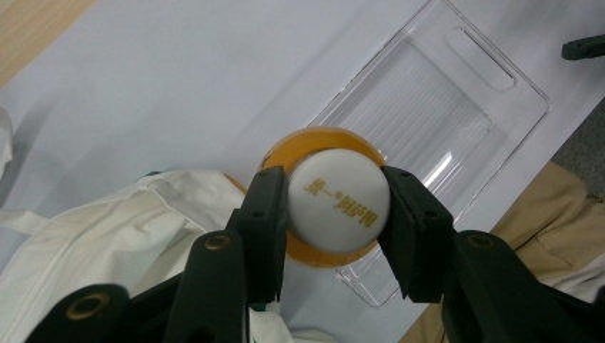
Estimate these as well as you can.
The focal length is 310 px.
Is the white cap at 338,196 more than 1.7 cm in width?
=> yes
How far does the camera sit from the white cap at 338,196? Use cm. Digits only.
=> 9.1
